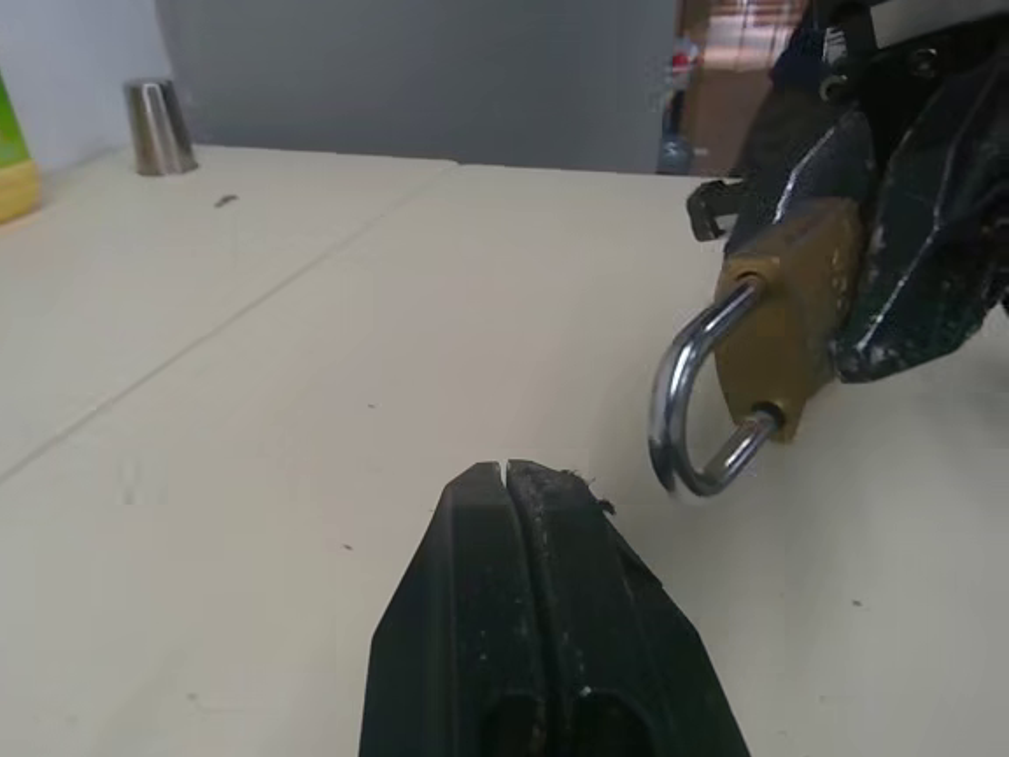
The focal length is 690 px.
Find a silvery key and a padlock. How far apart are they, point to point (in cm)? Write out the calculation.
Silvery key: at (162, 144), depth ≈ 62.9 cm
Padlock: at (785, 288), depth ≈ 9.0 cm
Gap in the image plane ≈ 39.2 cm
Depth gap = 62.9 - 9.0 = 53.9 cm
Distance = sqrt(gap in the image plane^2 + depth gap^2) = sqrt(39.2^2 + 53.9^2) = 66.6 cm
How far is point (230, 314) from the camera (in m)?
0.378
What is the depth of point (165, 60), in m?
0.753
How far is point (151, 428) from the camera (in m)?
0.291
